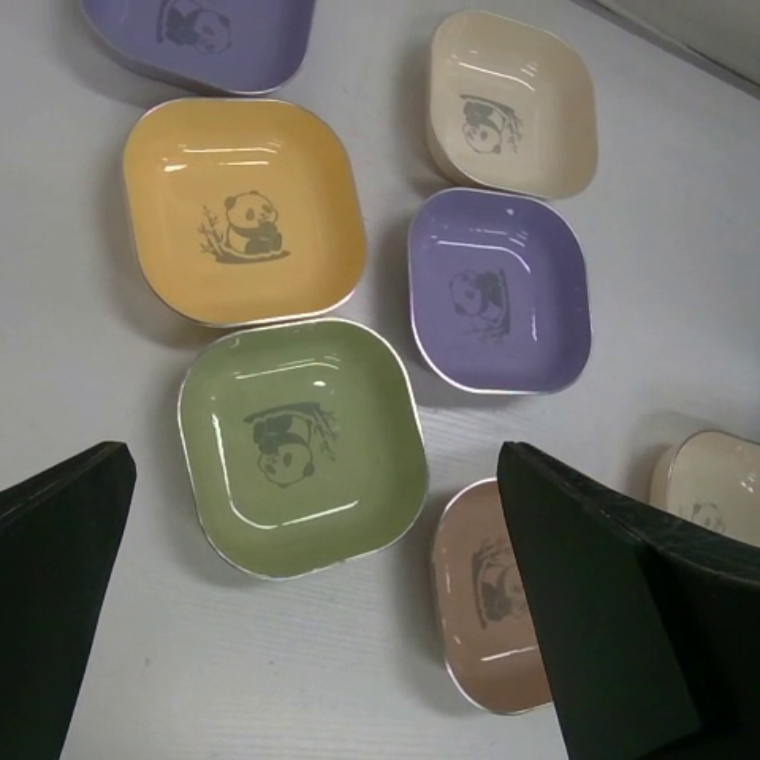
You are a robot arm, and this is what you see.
Q1. In the image, should the purple plate at (499, 301) move up or down to reach the green plate at (298, 423)?
A1. down

Q2. When the yellow-orange plate at (243, 190) is moved to the purple plate at (499, 301), does it go right or left in the photo?
A2. right

Q3. Along the horizontal axis, is the green plate at (298, 423) right of the end effector? (Y/N)
A3. N

Q4. Taking the yellow-orange plate at (243, 190) as the starting point, is the green plate at (298, 423) up or down in the frame?
A4. down

